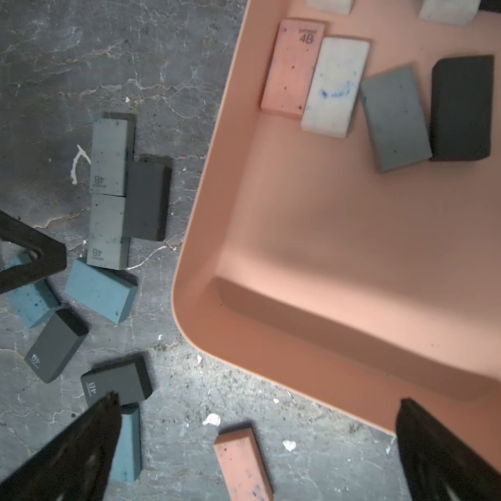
Operator: To get the black eraser @ <124, 378> onto the pink rectangular rubber eraser @ <299, 37>, is the required image direction down or up?
Robot: up
Operator: Which side should the gripper move toward to decrease its distance from the dark eraser @ <461, 120>?
Robot: right
Operator: Which horizontal direction in the frame leads the black eraser @ <124, 378> to the dark eraser @ <461, 120>?
Robot: right
